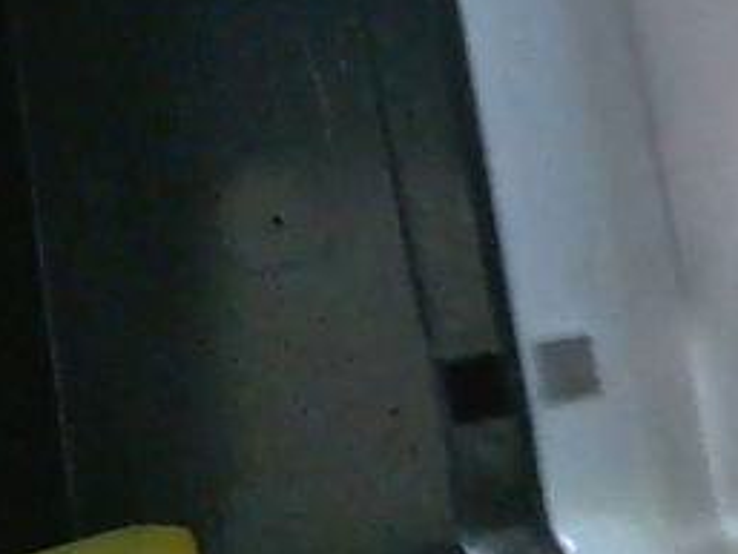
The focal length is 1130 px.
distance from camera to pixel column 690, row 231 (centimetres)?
Depth: 18.8 cm.
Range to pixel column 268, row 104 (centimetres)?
It's about 21.6 cm away.
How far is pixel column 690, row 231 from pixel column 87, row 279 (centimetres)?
The distance is about 11.5 cm.
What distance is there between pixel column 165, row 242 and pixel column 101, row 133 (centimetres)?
Estimated: 2.5 cm.
